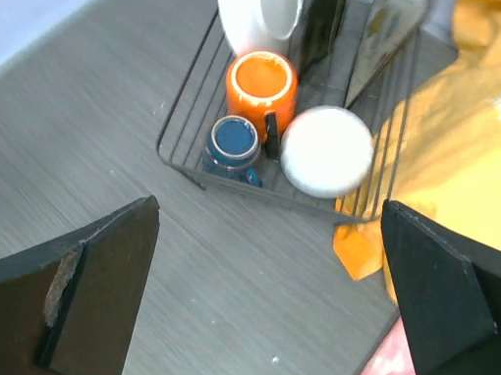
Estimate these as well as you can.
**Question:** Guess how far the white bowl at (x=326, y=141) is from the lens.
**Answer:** about 43.5 centimetres

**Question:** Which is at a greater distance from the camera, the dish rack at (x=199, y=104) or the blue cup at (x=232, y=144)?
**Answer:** the dish rack

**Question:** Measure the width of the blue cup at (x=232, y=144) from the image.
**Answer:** about 5.9 centimetres

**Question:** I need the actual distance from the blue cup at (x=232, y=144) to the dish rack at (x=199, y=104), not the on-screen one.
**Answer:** about 16.8 centimetres

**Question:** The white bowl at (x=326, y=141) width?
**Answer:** about 10.6 centimetres

